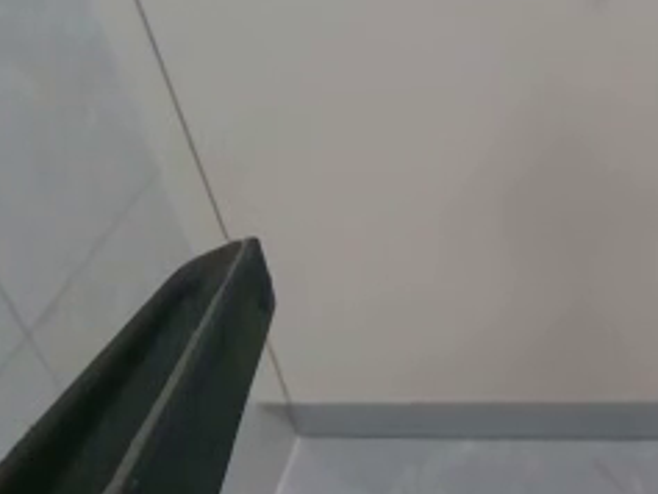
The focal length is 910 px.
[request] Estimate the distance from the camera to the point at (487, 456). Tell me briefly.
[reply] About 39.2 inches from the camera.
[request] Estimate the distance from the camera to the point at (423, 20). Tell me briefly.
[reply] About 26.8 inches from the camera.
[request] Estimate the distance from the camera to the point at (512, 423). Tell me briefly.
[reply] About 38.9 inches from the camera.
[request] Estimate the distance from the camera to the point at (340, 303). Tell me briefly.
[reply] About 34.3 inches from the camera.
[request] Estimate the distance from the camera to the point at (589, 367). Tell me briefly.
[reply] About 33.6 inches from the camera.
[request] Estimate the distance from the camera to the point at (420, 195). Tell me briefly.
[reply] About 30.5 inches from the camera.
